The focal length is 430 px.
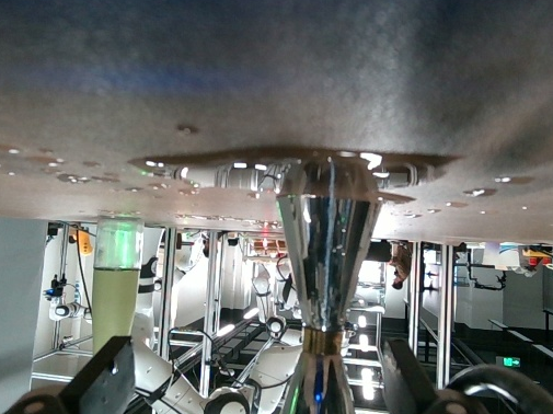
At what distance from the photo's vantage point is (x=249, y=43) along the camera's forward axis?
0.124 ft

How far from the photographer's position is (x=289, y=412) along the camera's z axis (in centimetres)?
15.3

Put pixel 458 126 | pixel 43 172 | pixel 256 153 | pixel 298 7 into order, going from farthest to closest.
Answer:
pixel 43 172
pixel 256 153
pixel 458 126
pixel 298 7

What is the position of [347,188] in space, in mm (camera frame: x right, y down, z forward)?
(21, -5, 127)

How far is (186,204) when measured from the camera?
0.259 meters

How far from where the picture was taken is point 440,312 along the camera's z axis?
1.653 meters

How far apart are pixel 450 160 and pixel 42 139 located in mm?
80

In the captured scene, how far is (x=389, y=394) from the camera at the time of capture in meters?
0.146

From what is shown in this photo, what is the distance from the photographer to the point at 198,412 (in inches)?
43.47

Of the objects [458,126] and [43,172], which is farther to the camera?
[43,172]

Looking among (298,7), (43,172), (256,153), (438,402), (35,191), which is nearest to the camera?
(298,7)

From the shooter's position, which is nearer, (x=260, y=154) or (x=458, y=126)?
(x=458, y=126)

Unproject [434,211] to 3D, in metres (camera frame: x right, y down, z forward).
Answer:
(0.069, 0.002, 0.183)

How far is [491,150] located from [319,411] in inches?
4.47

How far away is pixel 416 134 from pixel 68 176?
0.122 m

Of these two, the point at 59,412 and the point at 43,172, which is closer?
the point at 59,412

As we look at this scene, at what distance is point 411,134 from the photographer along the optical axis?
0.064m

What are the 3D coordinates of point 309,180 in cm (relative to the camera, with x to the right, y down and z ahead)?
(0.9, -0.7, 11.7)

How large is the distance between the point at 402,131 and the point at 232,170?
0.056 m

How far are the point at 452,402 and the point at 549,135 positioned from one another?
0.077 meters

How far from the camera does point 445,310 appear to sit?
64.56 inches

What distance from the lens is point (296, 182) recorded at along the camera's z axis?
0.125 meters

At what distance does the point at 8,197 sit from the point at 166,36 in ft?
0.931
